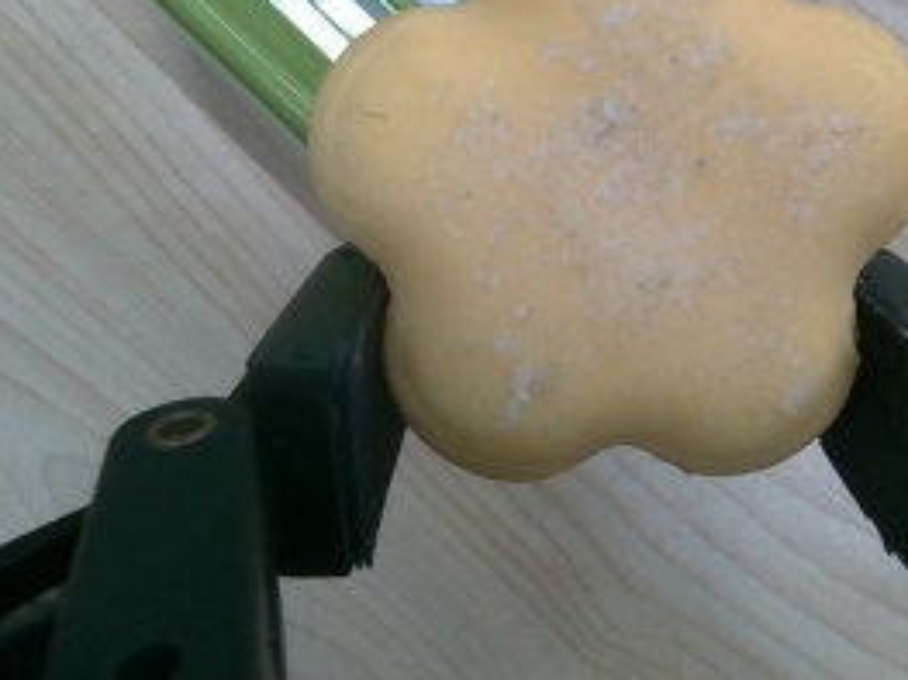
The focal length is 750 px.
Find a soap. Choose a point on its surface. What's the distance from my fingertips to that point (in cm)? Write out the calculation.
Where the fingertips would meet: pixel (620, 309), depth ≈ 11.2 cm
Soap: pixel (623, 170), depth ≈ 7.0 cm
Ahead = object depth - fingertip depth = 7.0 - 11.2 = -4.2 cm
Right of the fingertips ≈ -0.3 cm
Down from the fingertips ≈ -1.5 cm
Straight-line distance = √(ahead² + right² + down²) = √((-4.2)² + (-0.3)² + (-1.5)²) = 4.5 cm
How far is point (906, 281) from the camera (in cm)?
8.2
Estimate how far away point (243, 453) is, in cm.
6.3
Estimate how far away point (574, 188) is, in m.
0.07
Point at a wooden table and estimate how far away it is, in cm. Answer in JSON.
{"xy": [39, 250], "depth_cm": 16.2}
